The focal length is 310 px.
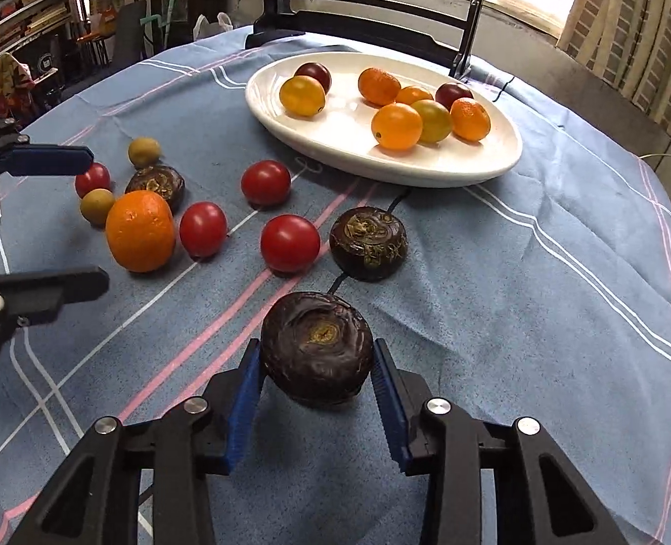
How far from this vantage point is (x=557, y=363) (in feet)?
0.47

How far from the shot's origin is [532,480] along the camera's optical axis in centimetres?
4.8

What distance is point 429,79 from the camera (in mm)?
309

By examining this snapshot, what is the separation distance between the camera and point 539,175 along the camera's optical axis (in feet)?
0.85

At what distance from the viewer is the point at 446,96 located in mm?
265

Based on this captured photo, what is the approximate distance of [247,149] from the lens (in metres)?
0.23

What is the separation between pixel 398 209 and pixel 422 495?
0.16m

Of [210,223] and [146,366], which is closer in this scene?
[146,366]

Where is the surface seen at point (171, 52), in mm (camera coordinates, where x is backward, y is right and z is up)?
(-382, -277, 380)

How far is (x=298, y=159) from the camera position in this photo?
22.3cm

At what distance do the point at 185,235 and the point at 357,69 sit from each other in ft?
0.97

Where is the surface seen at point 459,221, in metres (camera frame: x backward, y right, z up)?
(-0.201, 0.085, 0.035)

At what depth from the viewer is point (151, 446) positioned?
6.1 cm

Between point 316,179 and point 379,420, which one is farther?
point 316,179

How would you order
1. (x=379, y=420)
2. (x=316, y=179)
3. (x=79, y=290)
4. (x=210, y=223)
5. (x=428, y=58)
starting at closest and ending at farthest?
(x=79, y=290) < (x=379, y=420) < (x=210, y=223) < (x=316, y=179) < (x=428, y=58)

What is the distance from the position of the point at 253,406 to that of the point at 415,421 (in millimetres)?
51

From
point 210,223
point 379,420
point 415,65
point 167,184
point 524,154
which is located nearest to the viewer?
point 379,420

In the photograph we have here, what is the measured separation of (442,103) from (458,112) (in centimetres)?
4.0

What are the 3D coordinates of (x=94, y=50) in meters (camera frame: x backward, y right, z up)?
(-1.859, -2.478, 2.339)

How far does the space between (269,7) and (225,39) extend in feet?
0.33

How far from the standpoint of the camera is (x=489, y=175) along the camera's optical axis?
0.601 ft

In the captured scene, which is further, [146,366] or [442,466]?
[146,366]

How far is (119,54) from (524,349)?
2.34 meters
